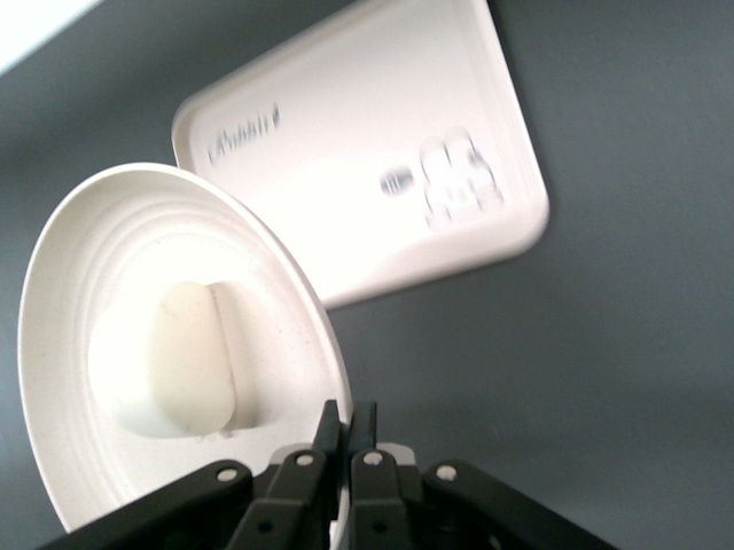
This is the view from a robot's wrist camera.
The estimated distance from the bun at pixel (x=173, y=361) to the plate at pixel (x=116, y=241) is 7.3 centimetres.
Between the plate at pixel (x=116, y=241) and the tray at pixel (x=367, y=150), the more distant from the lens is the tray.
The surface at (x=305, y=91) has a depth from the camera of 37.7 centimetres.
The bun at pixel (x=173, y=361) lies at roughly 15.4 centimetres from the camera.
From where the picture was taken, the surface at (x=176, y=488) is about 10.7 centimetres away.
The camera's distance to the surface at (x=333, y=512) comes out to 13.0 centimetres.
